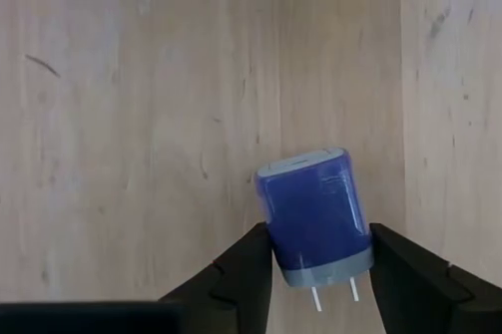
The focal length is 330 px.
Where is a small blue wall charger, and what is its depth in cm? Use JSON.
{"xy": [313, 214], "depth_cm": 8.7}
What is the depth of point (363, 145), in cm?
12.2
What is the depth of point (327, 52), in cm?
12.2
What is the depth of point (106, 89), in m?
0.12
